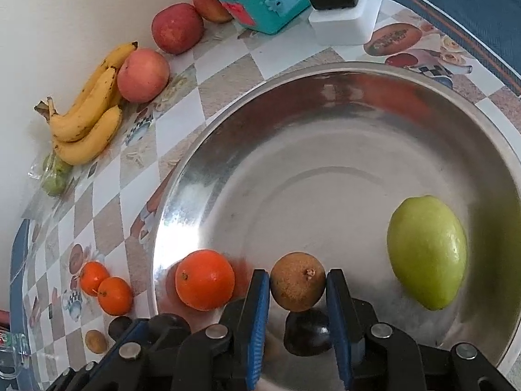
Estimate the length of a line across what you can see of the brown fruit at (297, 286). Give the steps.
True size ≈ 2.6 cm
Opposite edges: (297, 252), (297, 311)
Size in the image = 311 - 252 = 59 px
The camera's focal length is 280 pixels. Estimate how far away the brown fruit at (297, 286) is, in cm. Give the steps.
Distance = focal length · true size / size in the image = 280 · 2.6 / 59 = 12.3 cm
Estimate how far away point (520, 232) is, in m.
0.098
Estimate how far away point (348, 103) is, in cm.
17.6
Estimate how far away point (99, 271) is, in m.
0.233
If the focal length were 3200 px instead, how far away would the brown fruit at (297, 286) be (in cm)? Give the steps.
Distance = focal length · true size / size in the image = 3200 · 2.6 / 59 = 141.0 cm
